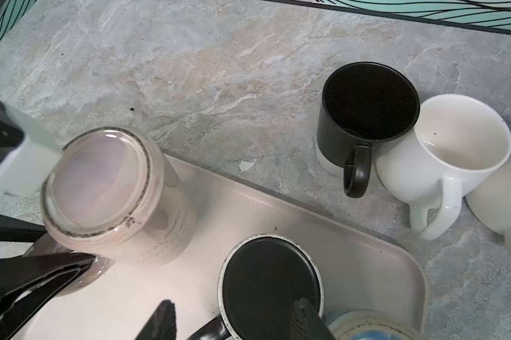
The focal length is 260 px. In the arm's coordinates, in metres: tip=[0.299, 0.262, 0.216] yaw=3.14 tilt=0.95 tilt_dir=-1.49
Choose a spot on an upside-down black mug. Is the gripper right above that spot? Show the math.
Upside-down black mug: pixel (269, 290)
Going straight down, the gripper lands at: (247, 314)
Gap right in the picture ≈ 0.018 m
Gap up in the picture ≈ 0.016 m
Picture right, in the arm's axes = (cos(yaw), sin(yaw)) = (cos(3.14), sin(3.14)) = (-1.000, 0.002)
Picture up, in the arm's axes = (-sin(yaw), cos(yaw)) = (-0.002, -1.000)
Move = gap right × picture right + gap up × picture up = 0.018 × (-1.000, 0.002) + 0.016 × (-0.002, -1.000) = (-0.018, -0.016) m
New position = tip + move = (0.299, 0.262) + (-0.018, -0.016) = (0.281, 0.246) m
Distance to move = √((-0.018)² + (-0.016)²) = 0.024 m
Lined up (within 0.02 m)? 0.024 ≥ 0.02, so no
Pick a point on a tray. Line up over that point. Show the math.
Tray: pixel (367, 257)
Going straight down, the gripper lands at: (247, 314)
Gap right in the picture ≈ 0.129 m
Gap up in the picture ≈ 0.053 m
Picture right, in the arm's axes = (cos(yaw), sin(yaw)) = (cos(3.14), sin(3.14)) = (-1.000, 0.002)
Picture up, in the arm's axes = (-sin(yaw), cos(yaw)) = (-0.002, -1.000)
Move = gap right × picture right + gap up × picture up = 0.129 × (-1.000, 0.002) + 0.053 × (-0.002, -1.000) = (-0.129, -0.053) m
New position = tip + move = (0.299, 0.262) + (-0.129, -0.053) = (0.170, 0.209) m
Distance to move = √((-0.129)² + (-0.053)²) = 0.139 m
Lined up before the move (within 0.02 m)? 0.139 ≥ 0.02, so no
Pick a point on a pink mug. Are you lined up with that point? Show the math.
Pink mug: pixel (114, 193)
Going straight down, the gripper lands at: (247, 314)
Gap right in the picture ≈ -0.081 m
Gap up in the picture ≈ 0.065 m
Picture right, in the arm's axes = (cos(yaw), sin(yaw)) = (cos(3.14), sin(3.14)) = (-1.000, 0.002)
Picture up, in the arm's axes = (-sin(yaw), cos(yaw)) = (-0.002, -1.000)
Move = gap right × picture right + gap up × picture up = -0.081 × (-1.000, 0.002) + 0.065 × (-0.002, -1.000) = (0.081, -0.065) m
New position = tip + move = (0.299, 0.262) + (0.081, -0.065) = (0.380, 0.197) m
Distance to move = √(0.081² + (-0.065)²) = 0.104 m
Lined up (within 0.02 m)? 0.104 ≥ 0.02, so no
